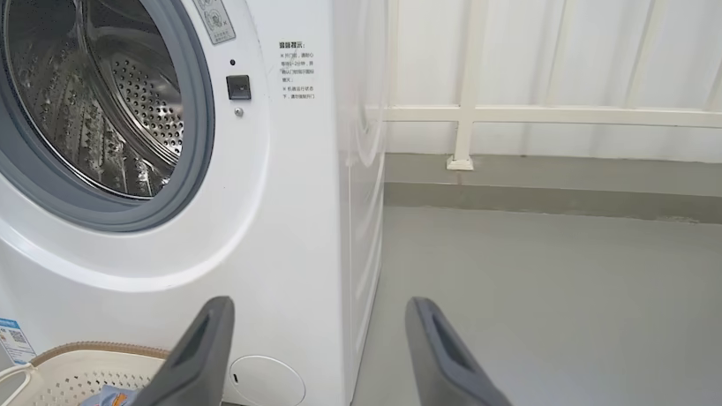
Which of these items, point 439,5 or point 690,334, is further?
point 439,5

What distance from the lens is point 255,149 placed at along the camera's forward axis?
16.40 inches

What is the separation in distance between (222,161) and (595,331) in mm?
681

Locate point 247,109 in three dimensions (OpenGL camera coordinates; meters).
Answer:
(-0.105, 0.086, -0.402)

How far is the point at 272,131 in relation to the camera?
1.291 ft

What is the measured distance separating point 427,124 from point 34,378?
3.550 feet

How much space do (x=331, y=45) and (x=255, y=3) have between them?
0.221ft

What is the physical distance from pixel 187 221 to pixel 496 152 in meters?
1.09

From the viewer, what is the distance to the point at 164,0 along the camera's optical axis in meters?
0.37

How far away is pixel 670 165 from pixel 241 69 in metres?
1.29

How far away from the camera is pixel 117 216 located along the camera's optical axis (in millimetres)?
481

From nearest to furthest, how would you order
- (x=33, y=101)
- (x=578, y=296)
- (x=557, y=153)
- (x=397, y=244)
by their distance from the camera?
(x=33, y=101), (x=578, y=296), (x=397, y=244), (x=557, y=153)

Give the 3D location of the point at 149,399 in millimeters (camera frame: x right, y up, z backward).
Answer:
(-33, -30, -62)

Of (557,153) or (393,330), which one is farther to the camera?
(557,153)

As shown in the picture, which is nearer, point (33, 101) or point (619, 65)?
point (33, 101)

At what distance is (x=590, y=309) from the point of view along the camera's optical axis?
0.83 metres

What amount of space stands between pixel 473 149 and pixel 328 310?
101.6 cm

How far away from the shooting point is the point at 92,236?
50.0cm

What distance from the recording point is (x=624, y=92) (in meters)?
1.17

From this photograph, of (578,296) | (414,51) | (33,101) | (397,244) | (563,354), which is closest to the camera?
(33,101)

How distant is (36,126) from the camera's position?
0.52 meters

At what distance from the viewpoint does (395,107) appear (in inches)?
47.45

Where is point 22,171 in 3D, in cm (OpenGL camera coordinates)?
(-40.1, 3.9, -47.4)
